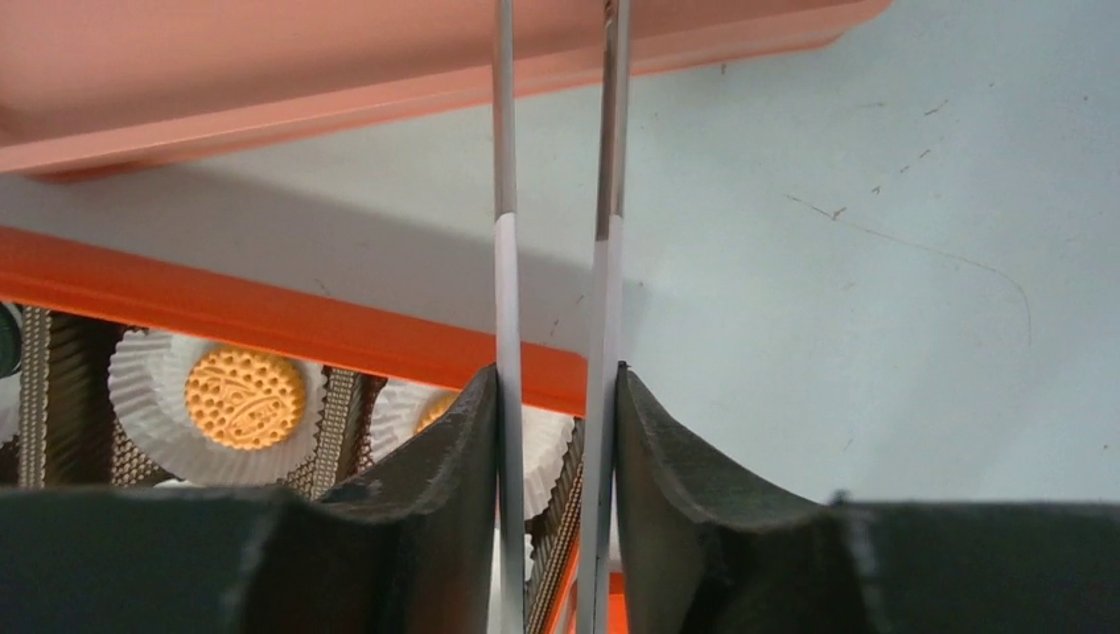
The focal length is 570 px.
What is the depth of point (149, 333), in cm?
22.7
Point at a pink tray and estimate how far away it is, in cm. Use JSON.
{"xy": [145, 82], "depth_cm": 20.9}
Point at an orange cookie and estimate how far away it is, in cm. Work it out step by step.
Location: (246, 395)
Edge pixels: (185, 388), (303, 410)
Span in the image = √((303 - 185)² + (410 - 388)²) = 120 px
Actual span ≈ 4.9 cm
Depth = focal length × actual span / span in the image = 570 × 4.9 / 120 = 23.3 cm
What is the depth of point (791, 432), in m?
0.299
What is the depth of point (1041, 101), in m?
0.260
